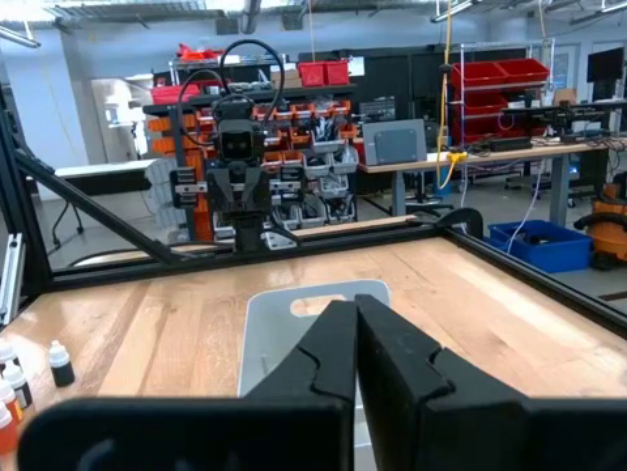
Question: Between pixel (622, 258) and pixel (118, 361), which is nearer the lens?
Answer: Pixel (118, 361)

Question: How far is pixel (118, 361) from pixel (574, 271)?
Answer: 273.0 centimeters

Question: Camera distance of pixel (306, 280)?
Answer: 66.3 centimeters

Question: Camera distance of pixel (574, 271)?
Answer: 253.7 centimeters

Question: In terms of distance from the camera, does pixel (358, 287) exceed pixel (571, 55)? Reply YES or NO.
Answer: NO

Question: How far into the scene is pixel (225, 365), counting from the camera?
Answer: 45.2 centimeters

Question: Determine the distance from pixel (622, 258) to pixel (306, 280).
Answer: 256.9 centimeters

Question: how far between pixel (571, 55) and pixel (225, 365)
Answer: 570.3 centimeters

